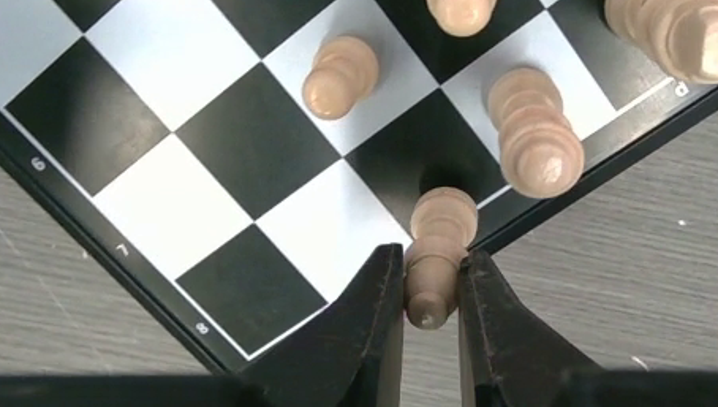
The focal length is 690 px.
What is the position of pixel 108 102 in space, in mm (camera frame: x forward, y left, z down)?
(182, 63, -26)

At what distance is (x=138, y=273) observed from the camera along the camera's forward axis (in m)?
0.20

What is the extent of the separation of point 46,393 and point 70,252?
0.659ft

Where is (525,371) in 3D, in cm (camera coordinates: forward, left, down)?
(7.9, -2.0, 2.0)

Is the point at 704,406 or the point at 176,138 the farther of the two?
the point at 176,138

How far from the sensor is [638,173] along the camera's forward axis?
0.611 feet

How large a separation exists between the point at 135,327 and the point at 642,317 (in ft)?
0.53

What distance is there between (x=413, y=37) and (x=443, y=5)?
0.095ft

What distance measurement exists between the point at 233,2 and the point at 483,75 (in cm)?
6.3

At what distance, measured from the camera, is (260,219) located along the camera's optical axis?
190 millimetres

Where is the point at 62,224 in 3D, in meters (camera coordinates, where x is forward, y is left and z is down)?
(0.200, 0.081, 0.005)

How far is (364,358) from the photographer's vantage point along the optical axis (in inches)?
3.41

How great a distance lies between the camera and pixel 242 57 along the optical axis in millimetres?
172

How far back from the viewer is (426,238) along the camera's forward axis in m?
0.15

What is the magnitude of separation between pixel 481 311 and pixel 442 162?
79 mm

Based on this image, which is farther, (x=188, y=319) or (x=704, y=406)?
(x=188, y=319)

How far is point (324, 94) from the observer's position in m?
0.14

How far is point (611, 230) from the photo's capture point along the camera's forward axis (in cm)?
19.5

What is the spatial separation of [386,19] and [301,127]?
35mm

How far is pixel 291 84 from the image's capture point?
17.3cm

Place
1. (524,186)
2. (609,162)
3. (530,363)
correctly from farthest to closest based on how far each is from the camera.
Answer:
1. (609,162)
2. (524,186)
3. (530,363)

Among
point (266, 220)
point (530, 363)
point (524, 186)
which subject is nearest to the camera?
point (530, 363)
